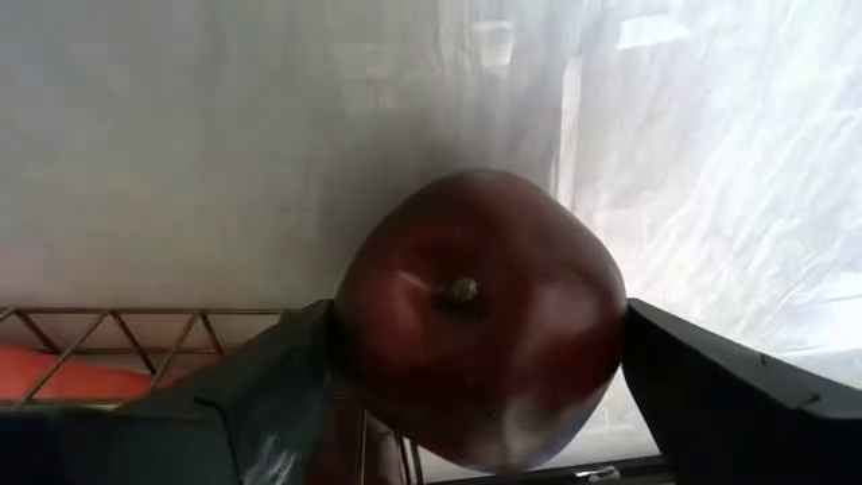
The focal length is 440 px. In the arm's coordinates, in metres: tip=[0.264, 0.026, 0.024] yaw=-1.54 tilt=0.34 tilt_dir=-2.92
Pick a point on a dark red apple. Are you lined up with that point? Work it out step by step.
Dark red apple: at (470, 256)
Where the gripper would land: (479, 322)
Gap right in the picture ≈ -0.005 m
Gap up in the picture ≈ 0.028 m
Picture right, in the arm's axes = (cos(yaw), sin(yaw)) = (cos(-1.54), sin(-1.54)) = (0.031, -1.000)
Picture up, in the arm's axes = (-sin(yaw), cos(yaw)) = (1.000, 0.031)
Move = gap right × picture right + gap up × picture up = -0.005 × (0.031, -1.000) + 0.028 × (1.000, 0.031) = (0.028, 0.006) m
Target = tip + move = (0.264, 0.026) + (0.028, 0.006) = (0.292, 0.032) m
Length of the move = √(0.028² + 0.006²) = 0.029 m
Lined up (within 0.02 m)? 0.029 ≥ 0.02, so no
